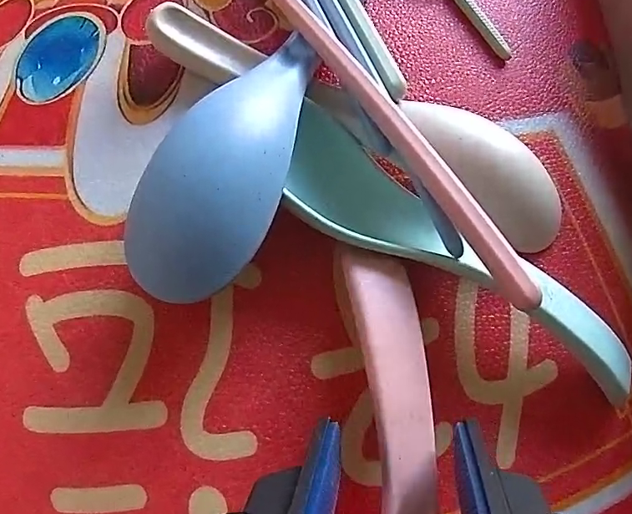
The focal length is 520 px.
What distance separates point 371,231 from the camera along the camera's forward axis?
13.8 cm

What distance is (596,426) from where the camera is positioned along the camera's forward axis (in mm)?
139

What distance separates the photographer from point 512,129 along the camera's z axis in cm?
16.5

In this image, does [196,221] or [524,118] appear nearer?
[196,221]

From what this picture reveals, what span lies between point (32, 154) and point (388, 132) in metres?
0.112

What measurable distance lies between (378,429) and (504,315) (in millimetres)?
53

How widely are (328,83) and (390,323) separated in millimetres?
77

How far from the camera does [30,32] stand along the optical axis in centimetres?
16.0

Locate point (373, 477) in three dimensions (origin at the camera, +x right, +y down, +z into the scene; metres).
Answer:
(0.015, 0.060, 0.130)

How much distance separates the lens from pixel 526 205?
0.465 feet

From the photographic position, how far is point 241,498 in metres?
0.126

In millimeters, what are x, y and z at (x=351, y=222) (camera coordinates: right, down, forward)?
(9, -9, 139)

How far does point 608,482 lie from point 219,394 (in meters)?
0.124

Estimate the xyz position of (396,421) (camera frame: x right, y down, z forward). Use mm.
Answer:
(20, 42, 125)

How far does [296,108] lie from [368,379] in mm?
75

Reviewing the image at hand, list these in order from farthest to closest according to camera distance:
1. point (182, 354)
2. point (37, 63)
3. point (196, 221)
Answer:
point (37, 63), point (182, 354), point (196, 221)

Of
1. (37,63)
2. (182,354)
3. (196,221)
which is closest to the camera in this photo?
(196,221)

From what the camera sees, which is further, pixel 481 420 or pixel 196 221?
pixel 481 420

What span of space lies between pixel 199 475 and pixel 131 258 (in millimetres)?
59

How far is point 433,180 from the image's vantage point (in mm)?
127

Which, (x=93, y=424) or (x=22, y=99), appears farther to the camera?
(x=22, y=99)

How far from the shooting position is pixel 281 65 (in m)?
0.141

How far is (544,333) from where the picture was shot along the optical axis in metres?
0.146
